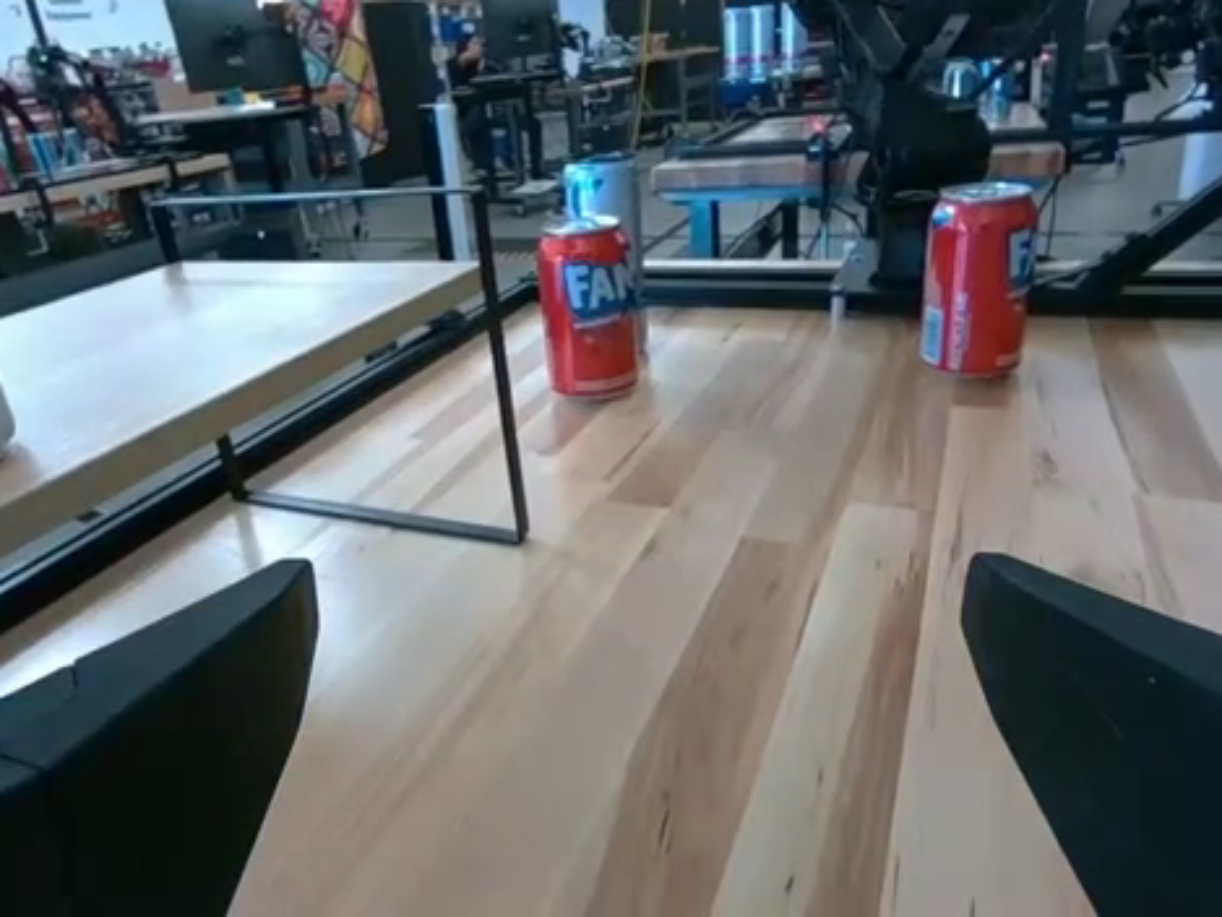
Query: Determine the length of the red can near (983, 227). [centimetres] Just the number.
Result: 12.5
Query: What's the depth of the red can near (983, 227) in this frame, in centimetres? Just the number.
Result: 53.1
